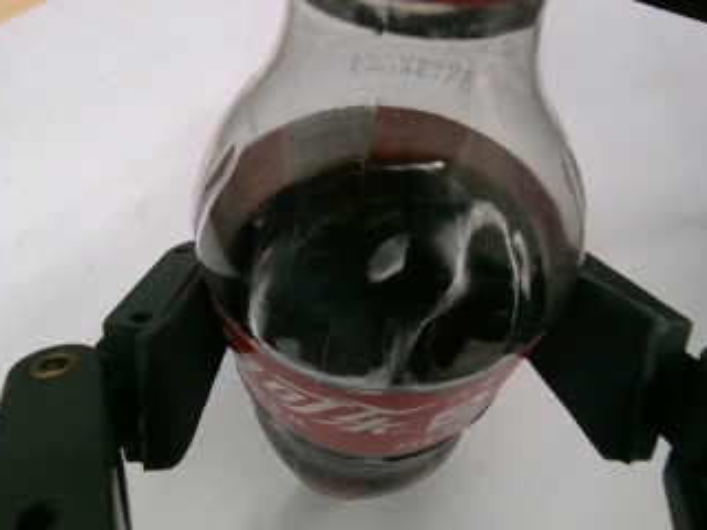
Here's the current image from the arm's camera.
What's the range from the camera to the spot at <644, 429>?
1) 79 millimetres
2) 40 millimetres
1)
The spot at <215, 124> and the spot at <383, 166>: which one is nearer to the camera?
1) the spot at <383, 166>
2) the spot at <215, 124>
1)
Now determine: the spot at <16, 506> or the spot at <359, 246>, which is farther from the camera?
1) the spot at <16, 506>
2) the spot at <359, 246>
2)
